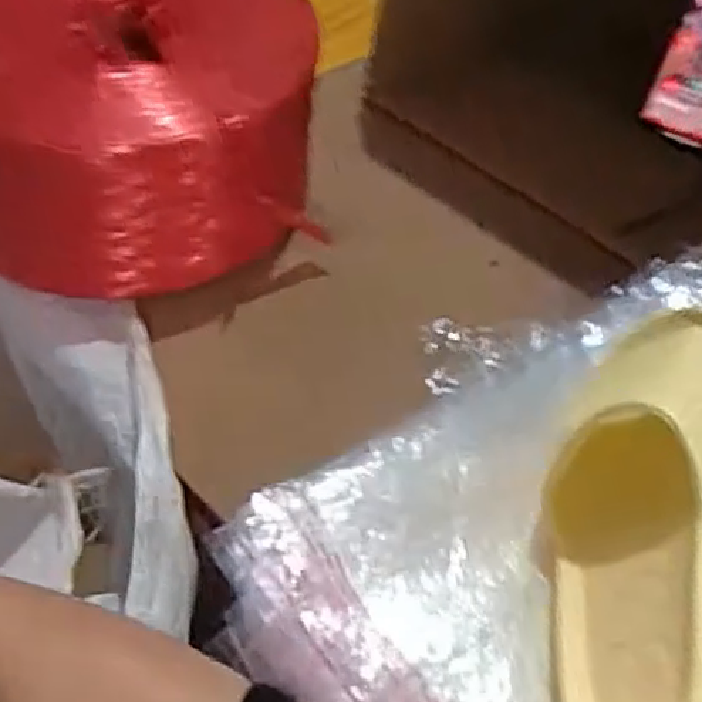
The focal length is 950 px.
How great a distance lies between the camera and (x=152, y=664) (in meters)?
0.411

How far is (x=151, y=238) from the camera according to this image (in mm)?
599

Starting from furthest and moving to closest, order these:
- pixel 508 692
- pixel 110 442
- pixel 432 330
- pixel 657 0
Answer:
pixel 657 0
pixel 432 330
pixel 110 442
pixel 508 692

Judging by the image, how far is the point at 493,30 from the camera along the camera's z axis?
31.67 inches

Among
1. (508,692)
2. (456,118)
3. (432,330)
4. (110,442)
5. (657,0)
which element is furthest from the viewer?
(456,118)

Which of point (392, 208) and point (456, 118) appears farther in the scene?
point (456, 118)

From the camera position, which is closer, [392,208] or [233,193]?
[233,193]

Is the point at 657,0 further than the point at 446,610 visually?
Yes

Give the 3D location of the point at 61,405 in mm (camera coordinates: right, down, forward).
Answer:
(-191, 36, 624)

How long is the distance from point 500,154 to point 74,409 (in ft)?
1.579

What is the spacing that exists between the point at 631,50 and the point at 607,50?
2.0 cm

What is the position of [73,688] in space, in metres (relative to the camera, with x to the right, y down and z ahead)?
(-0.119, 0.144, 0.401)

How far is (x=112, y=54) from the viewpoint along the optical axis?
61.6 cm

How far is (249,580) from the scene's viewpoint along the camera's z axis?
1.563 feet

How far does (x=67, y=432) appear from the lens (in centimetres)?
62.7

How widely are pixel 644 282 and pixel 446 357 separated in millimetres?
139

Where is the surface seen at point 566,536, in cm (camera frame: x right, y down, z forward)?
(11.0, 9.5, 49.1)

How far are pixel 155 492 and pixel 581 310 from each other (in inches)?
11.59

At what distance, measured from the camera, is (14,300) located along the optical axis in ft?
2.064

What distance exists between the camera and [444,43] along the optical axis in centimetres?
83.7

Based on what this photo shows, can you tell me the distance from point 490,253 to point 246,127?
222 millimetres

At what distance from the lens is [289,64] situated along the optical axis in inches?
22.64

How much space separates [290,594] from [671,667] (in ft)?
0.583
